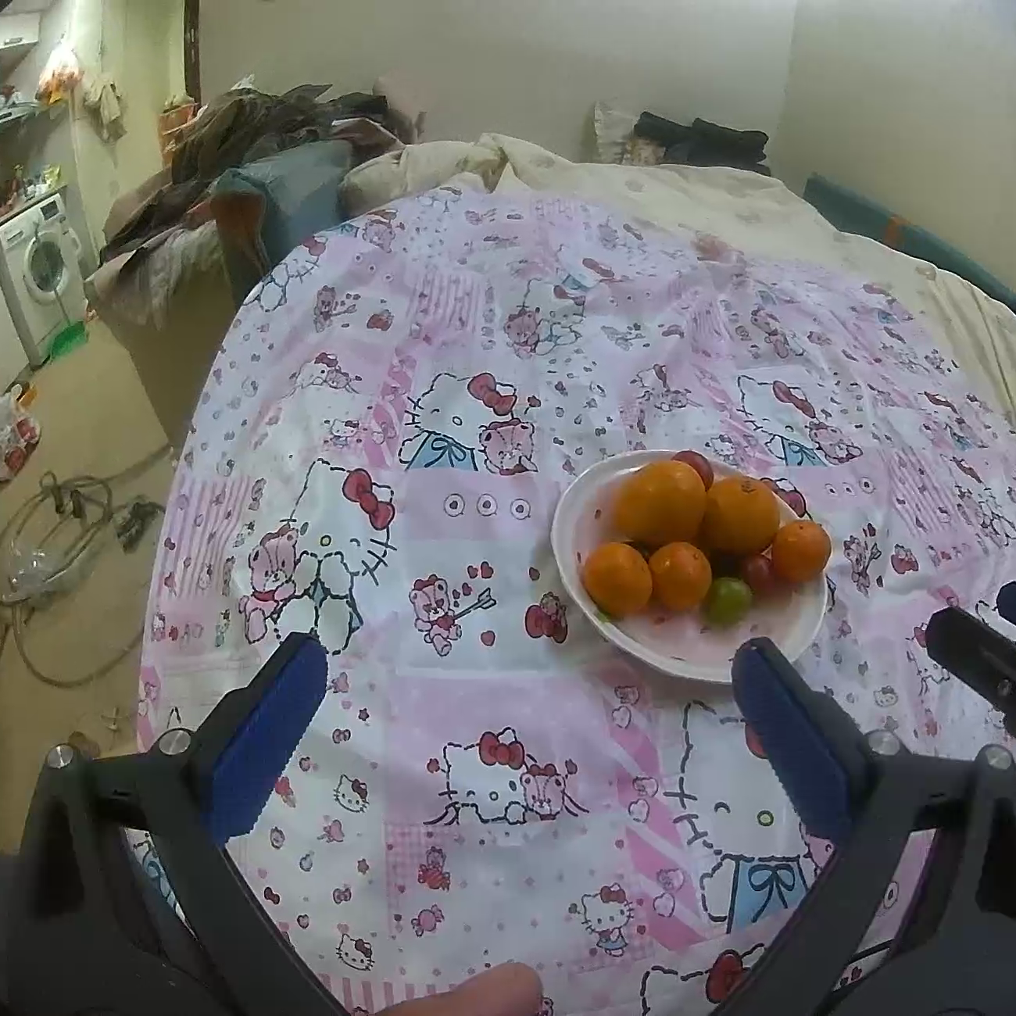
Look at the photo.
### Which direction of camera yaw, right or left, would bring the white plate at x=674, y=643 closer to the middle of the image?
right

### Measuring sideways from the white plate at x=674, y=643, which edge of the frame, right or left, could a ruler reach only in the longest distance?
left

